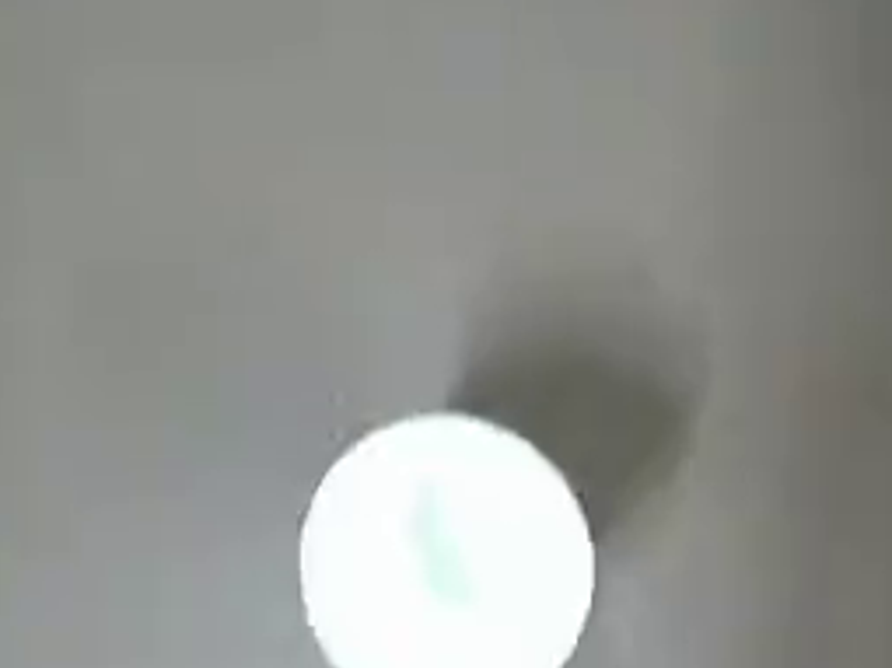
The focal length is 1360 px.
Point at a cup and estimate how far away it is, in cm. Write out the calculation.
Location: (449, 564)
Edge pixels: (310, 500), (579, 634)
Size in pixels = sqrt((579 - 310)**2 + (634 - 500)**2) = 301 px
True size ~ 7.5 cm
Distance from the camera = focal length * true size / size in pixels = 1360 * 7.5 / 301 = 33.9 cm
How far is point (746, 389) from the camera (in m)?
0.420
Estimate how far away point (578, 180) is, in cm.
41.7
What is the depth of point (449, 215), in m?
0.420
